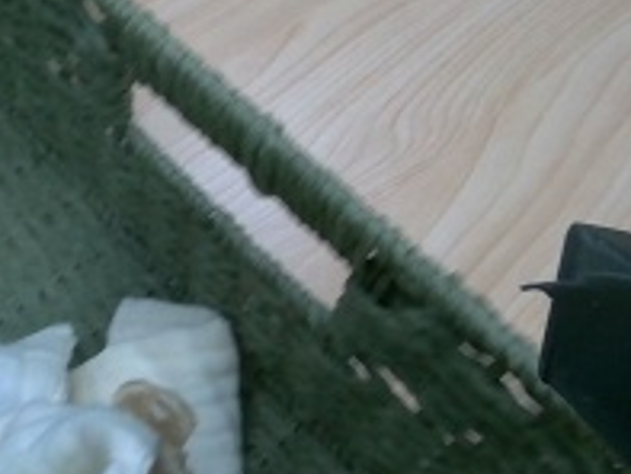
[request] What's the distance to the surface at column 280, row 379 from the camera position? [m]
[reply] It's roughly 0.224 m from the lens.
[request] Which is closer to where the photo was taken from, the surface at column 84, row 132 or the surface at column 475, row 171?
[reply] I'd say the surface at column 84, row 132.
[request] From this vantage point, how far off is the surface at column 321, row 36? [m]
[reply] Looks like 0.341 m.
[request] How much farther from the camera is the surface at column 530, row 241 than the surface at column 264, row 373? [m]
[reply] Estimated 0.067 m.
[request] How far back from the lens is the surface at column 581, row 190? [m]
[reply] It's about 0.318 m away.
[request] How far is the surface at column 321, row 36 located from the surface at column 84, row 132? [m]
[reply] ~0.152 m
